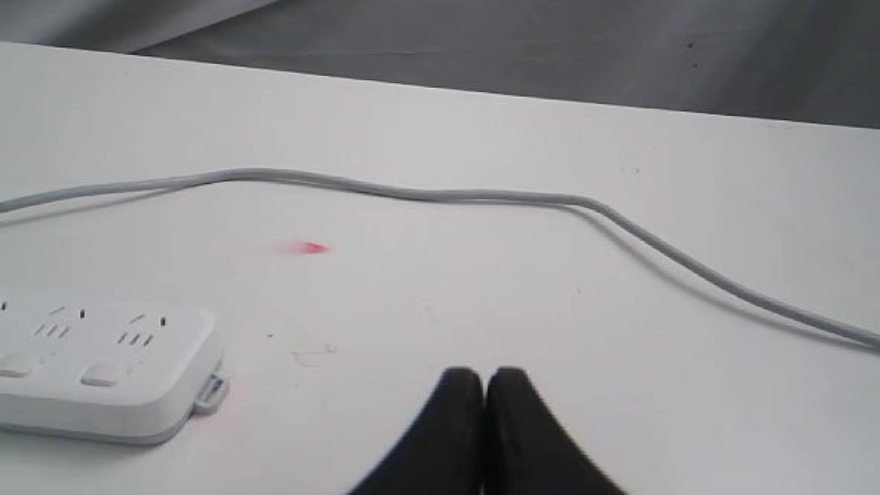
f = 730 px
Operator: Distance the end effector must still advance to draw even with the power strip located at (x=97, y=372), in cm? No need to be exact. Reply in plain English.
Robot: The approach-axis offset between the TCP and the power strip located at (x=97, y=372) is 20 cm.
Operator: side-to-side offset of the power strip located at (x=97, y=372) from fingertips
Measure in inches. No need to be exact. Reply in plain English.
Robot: The horizontal offset in the image from the tool tip to the power strip located at (x=97, y=372) is 7 in to the left.
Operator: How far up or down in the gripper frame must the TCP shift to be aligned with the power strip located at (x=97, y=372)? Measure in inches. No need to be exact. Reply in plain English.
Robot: The TCP, moving up or down in the end effector's frame to center on the power strip located at (x=97, y=372), needs to go 4 in down.
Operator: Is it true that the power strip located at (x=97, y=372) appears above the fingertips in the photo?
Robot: Yes.
